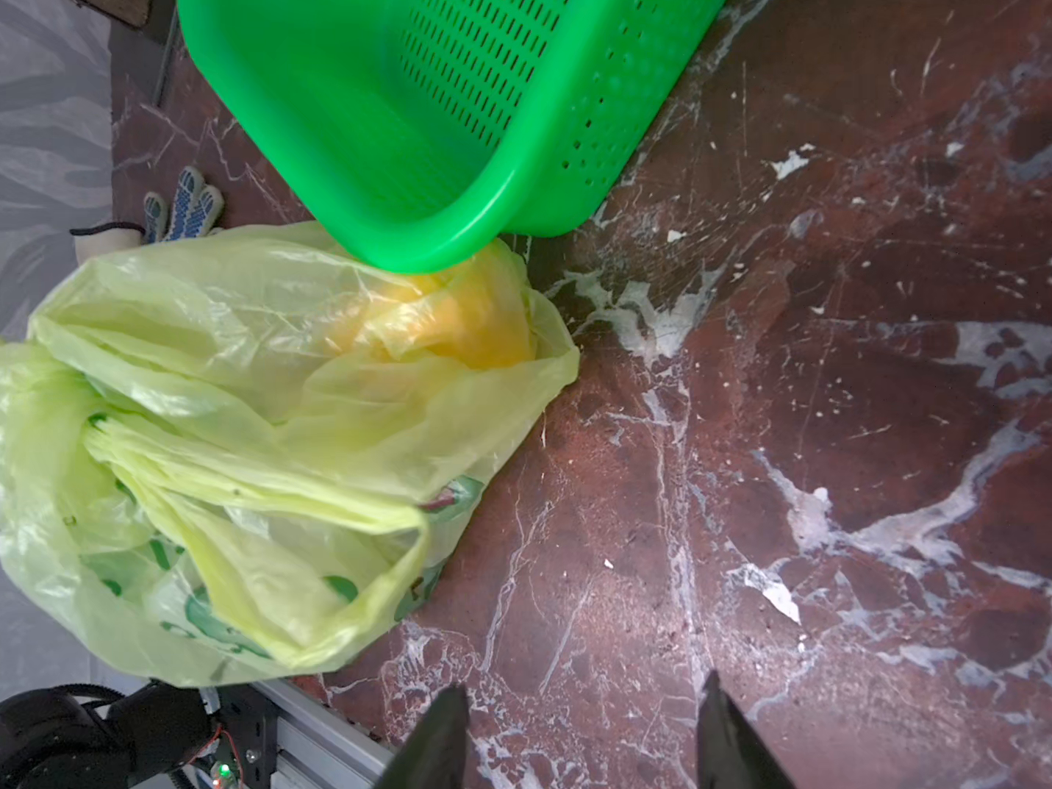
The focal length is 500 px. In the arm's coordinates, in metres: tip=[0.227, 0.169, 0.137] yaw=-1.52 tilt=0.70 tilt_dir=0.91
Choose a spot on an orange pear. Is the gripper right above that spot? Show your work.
Orange pear: at (453, 326)
Where the gripper would land: (749, 549)
Error right in the picture ~ -0.100 m
Error up in the picture ~ 0.084 m
Picture right, in the arm's axes = (cos(yaw), sin(yaw)) = (cos(-1.52), sin(-1.52)) = (0.051, -0.999)
Picture up, in the arm's axes = (-sin(yaw), cos(yaw)) = (0.999, 0.051)
Move = error right * picture right + error up * picture up = -0.100 * (0.051, -0.999) + 0.084 * (0.999, 0.051) = (0.079, 0.104) m
Goal = tip + move = (0.227, 0.169) + (0.079, 0.104) = (0.306, 0.273) m
Length of the move = sqrt(0.079**2 + 0.104**2) = 0.131 m
Lined up (within 0.02 m)? 0.131 >= 0.02, so no
